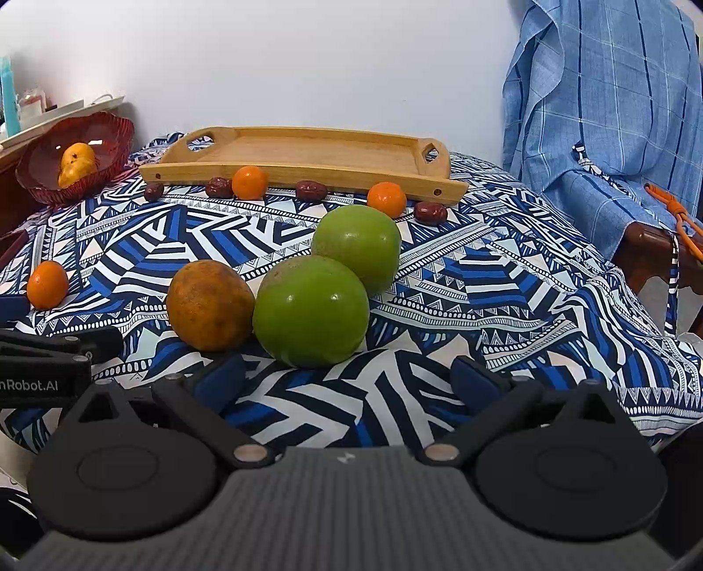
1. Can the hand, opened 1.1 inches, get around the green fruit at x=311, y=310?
No.
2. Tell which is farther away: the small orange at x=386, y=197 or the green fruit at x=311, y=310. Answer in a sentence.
For the small orange at x=386, y=197 versus the green fruit at x=311, y=310, the deeper object is the small orange.
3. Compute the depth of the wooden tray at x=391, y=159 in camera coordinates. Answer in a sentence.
The distance from the camera to the wooden tray at x=391, y=159 is 43.0 centimeters.
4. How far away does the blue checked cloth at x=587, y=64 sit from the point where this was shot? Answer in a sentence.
From where the picture was taken, the blue checked cloth at x=587, y=64 is about 45.3 centimeters away.
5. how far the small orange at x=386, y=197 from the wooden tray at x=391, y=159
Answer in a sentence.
As the crow flies, the small orange at x=386, y=197 to the wooden tray at x=391, y=159 is 18.2 centimeters.
